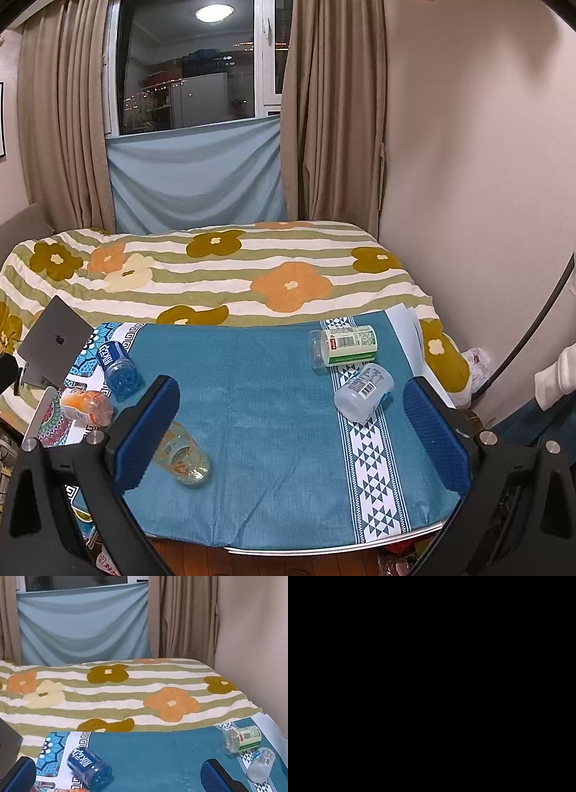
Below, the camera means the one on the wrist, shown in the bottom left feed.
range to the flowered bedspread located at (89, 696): 1017 mm.
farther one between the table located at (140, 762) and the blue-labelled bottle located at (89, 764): The table.
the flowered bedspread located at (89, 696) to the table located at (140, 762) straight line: 635 mm.
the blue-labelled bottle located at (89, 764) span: 102 mm.
